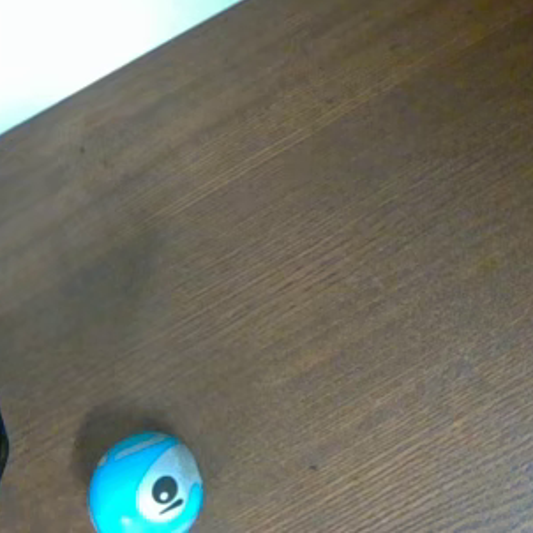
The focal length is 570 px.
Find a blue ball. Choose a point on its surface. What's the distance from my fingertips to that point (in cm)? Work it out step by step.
Where the fingertips would meet: pixel (277, 423), depth ≈ 9.5 cm
Blue ball: pixel (149, 491), depth ≈ 28.1 cm
Forward = object depth − fingertip depth = 28.1 − 9.5 = 18.6 cm
Right of the fingertips ≈ -6.4 cm
Down from the fingertips ≈ 10.2 cm
Straight-line distance = √(forward² + right² + down²) = √(18.6² + (-6.4)² + 10.2²) = 22.2 cm
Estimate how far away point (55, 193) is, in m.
0.432
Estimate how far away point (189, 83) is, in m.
0.453
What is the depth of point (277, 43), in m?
0.454
